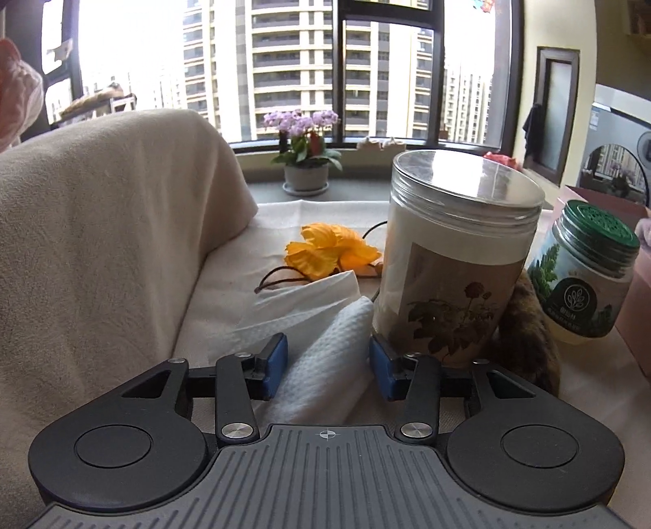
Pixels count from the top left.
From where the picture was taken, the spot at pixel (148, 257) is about 0.14 m away.
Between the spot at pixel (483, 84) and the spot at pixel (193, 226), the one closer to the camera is the spot at pixel (193, 226).
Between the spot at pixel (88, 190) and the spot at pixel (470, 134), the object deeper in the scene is the spot at pixel (470, 134).
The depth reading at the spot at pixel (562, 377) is 0.14 m.
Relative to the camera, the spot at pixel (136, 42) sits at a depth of 1.37 m.
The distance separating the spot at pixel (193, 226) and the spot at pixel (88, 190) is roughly 0.11 m.
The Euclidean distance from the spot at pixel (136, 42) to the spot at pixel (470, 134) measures 2.63 m.
